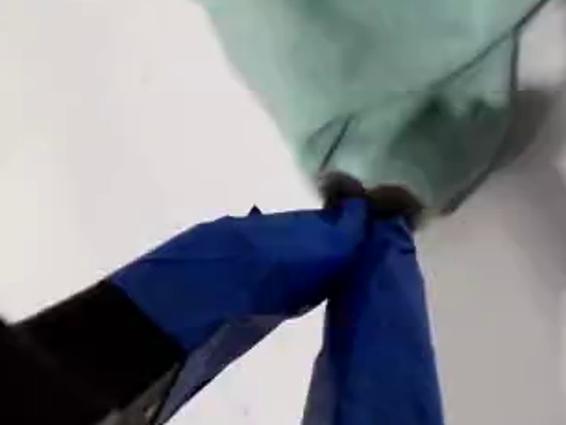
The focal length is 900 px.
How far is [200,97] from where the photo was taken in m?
0.334

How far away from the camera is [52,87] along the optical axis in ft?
1.181

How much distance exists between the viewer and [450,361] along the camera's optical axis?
30.2 cm

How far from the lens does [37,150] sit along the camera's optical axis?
0.364 metres

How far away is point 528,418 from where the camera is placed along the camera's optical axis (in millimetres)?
293

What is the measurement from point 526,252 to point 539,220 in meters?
0.011

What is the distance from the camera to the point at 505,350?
11.62 inches

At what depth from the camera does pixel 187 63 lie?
336mm

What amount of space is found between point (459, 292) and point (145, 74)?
0.141 meters

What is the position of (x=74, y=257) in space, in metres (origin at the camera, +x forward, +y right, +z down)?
(0.360, -0.081, 0.018)

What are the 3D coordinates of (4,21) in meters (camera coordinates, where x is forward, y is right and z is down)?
(0.368, -0.108, -0.074)

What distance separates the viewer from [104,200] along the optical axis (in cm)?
35.2

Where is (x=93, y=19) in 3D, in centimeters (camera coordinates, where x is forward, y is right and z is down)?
(35.1, -7.0, -7.2)

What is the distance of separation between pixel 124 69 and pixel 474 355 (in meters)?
0.166

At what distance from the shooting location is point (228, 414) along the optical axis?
337 millimetres
